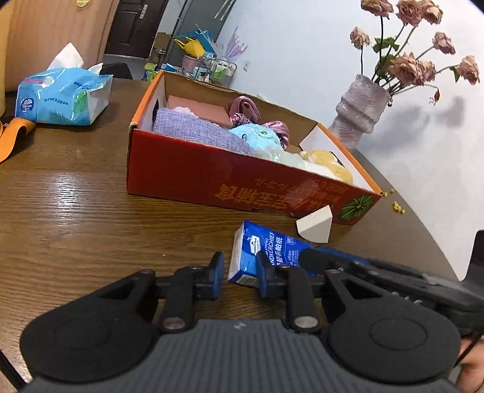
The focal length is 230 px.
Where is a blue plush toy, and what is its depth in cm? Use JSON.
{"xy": [259, 137], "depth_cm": 32.0}
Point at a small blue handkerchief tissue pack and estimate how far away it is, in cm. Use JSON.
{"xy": [253, 238], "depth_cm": 18.5}
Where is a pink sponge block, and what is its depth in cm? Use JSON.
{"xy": [212, 113], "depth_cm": 33.2}
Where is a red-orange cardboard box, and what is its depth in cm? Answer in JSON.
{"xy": [165, 167], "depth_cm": 18.4}
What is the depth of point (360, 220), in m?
0.35
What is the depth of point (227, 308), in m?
0.16
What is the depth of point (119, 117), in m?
0.29
